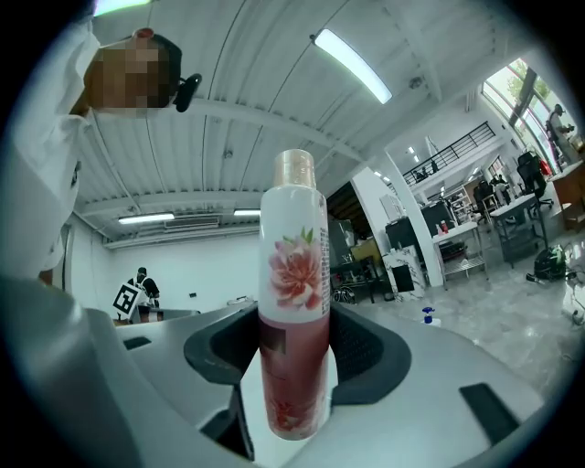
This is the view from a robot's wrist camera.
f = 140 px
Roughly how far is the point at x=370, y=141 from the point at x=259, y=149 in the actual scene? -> A straight line from the point at x=370, y=141 to the point at x=259, y=149 would be 2.19 m long.
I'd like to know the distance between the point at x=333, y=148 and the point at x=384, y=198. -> The distance of the point at x=333, y=148 from the point at x=384, y=198 is about 2.45 m.
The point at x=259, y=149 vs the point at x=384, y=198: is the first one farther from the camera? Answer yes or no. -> No.
